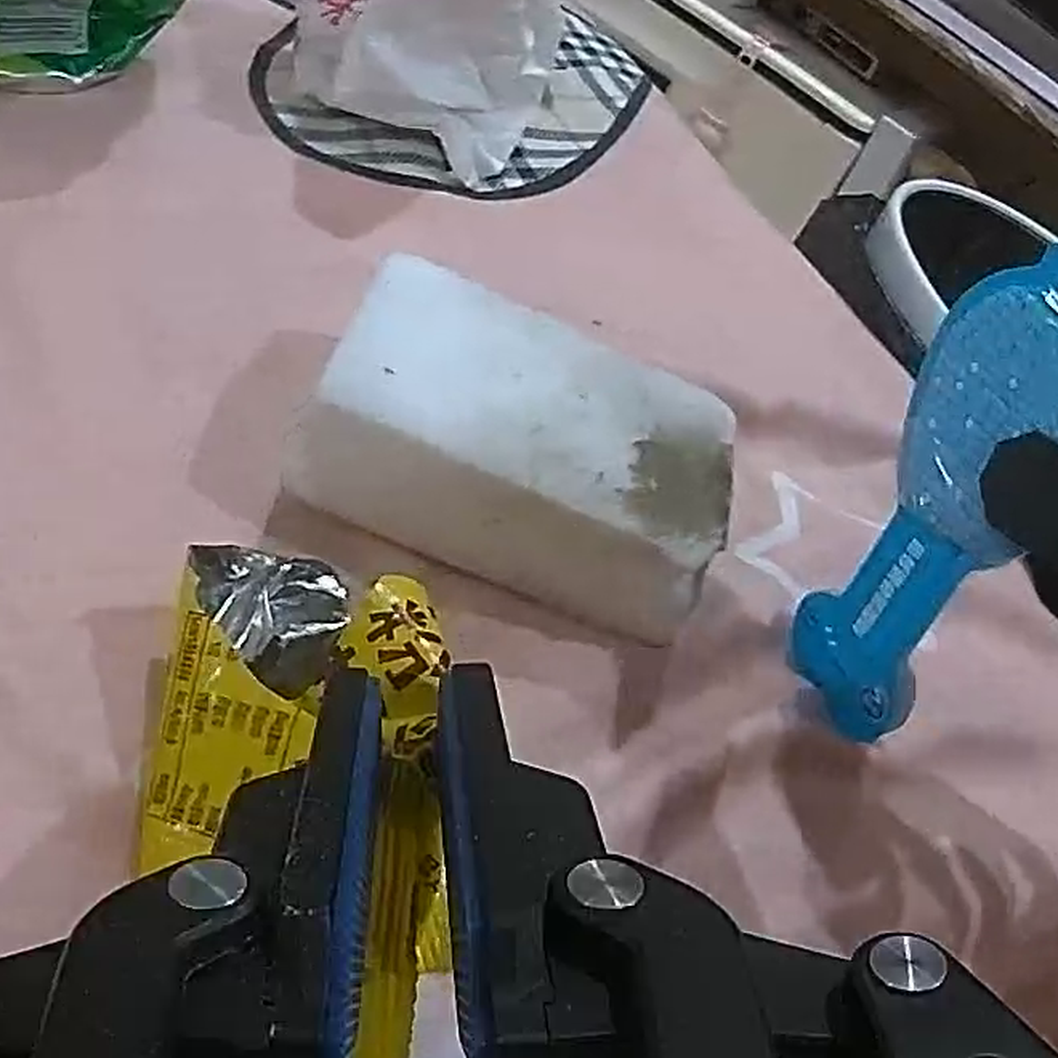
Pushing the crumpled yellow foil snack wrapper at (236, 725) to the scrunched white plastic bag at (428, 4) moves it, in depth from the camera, farther
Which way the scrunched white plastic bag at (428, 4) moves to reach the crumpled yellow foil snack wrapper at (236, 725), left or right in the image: left.
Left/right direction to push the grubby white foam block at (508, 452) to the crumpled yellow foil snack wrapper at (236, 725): left.
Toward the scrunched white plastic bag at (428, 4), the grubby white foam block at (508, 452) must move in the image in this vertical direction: up.
